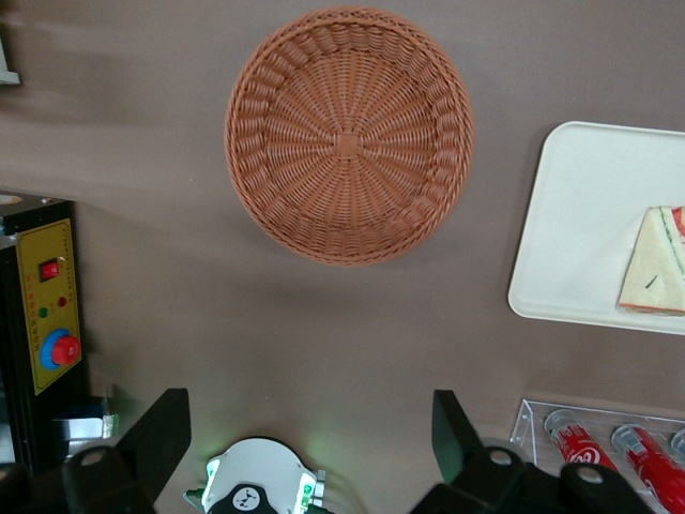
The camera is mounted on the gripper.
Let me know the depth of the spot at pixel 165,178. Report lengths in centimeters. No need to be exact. About 57 centimeters
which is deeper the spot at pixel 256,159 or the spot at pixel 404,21 The spot at pixel 256,159
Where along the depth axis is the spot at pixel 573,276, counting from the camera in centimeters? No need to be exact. About 58 centimeters
